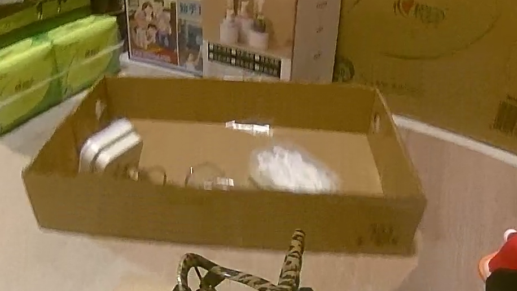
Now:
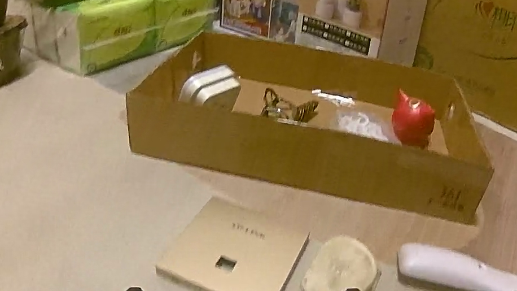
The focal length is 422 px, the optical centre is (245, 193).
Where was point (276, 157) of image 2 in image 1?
[186, 220]
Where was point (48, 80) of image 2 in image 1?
out of view
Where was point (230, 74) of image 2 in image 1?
[130, 128]
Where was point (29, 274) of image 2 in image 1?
out of view
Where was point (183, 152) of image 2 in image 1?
[91, 225]
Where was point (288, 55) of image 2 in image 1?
[194, 92]
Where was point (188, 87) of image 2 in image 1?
[86, 153]
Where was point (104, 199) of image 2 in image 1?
[18, 289]
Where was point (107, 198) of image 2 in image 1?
[21, 287]
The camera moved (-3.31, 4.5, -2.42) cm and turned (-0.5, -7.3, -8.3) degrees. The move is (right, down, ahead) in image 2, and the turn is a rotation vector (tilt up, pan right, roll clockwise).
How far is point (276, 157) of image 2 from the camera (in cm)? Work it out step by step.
In image 1: (186, 220)
Lens distortion: small
With the camera's turn undone = (186, 220) rotated by (0.5, 7.3, 8.3) degrees = (237, 211)
Disparity in y = 211 - 157 = 54 px
Pixels from centre = 211 - 193 = 18 px
Depth = (focal length × move down - pixels from centre × move ahead) / disparity = (422 × 4.5 - 18 × (-2.42)) / 54 = (1899 - (-43.56)) / 54 = 1942.56 / 54 = 36.0 cm
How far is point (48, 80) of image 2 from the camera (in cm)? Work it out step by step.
In image 1: out of view, so can't triangulate
Depth by eye ≈ 52.6 cm
